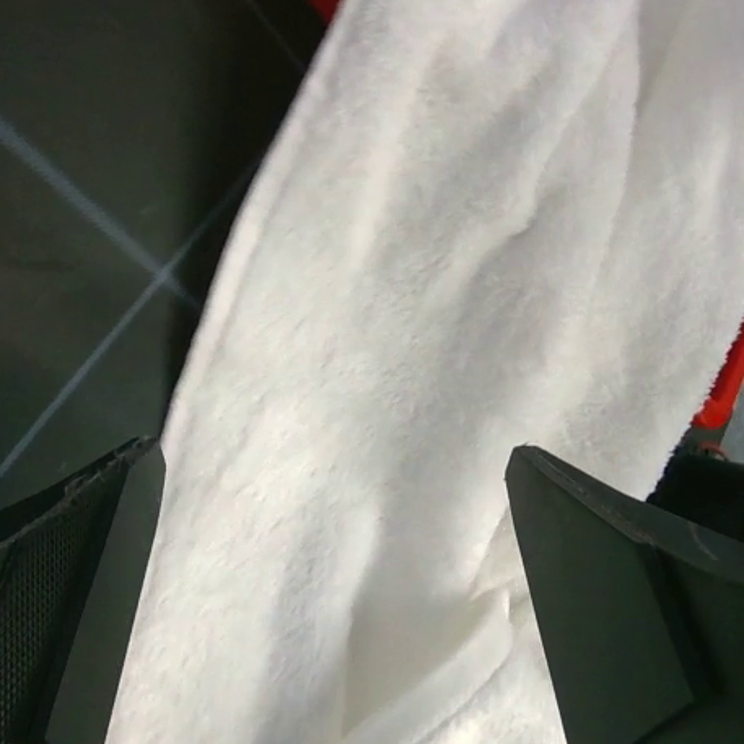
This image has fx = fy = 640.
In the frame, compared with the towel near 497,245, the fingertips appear lower.
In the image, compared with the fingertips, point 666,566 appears lower.
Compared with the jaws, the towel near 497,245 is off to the right.
